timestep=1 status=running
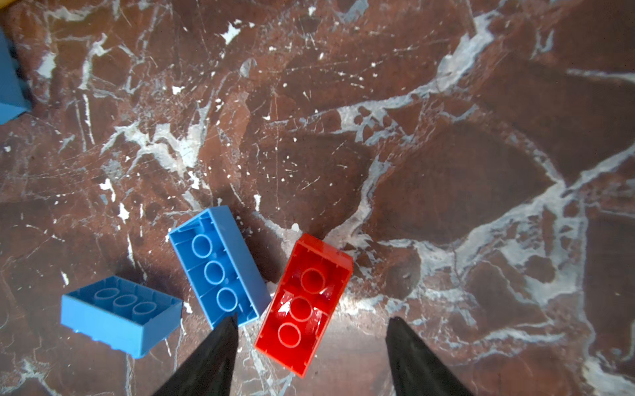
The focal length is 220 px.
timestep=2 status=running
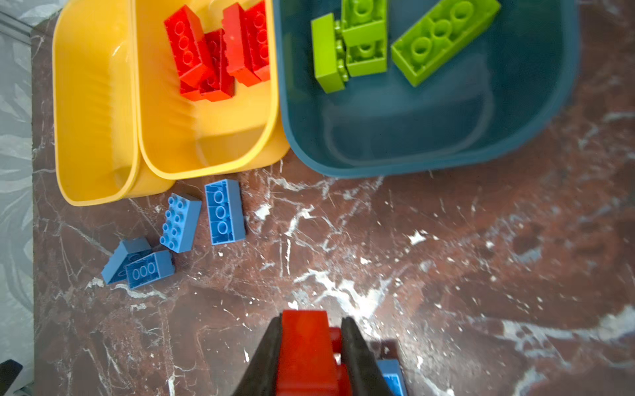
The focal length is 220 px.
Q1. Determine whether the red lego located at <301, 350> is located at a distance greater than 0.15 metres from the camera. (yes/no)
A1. no

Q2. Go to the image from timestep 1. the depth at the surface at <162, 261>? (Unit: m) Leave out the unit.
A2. 0.162

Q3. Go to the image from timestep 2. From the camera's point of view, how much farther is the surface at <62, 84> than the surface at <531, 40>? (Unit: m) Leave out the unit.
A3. 0.165

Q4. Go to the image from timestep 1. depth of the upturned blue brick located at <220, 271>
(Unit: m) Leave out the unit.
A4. 0.134

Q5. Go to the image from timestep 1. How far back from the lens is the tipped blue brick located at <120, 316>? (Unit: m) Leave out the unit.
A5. 0.137

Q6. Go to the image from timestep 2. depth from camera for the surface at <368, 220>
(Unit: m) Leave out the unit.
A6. 0.209

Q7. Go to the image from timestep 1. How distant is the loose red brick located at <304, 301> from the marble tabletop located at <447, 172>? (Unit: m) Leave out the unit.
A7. 0.100

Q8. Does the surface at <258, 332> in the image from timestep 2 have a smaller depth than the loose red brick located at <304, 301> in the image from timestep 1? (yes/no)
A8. no

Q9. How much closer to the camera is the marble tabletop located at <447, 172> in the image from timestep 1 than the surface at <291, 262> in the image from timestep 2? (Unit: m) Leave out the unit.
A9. 0.118

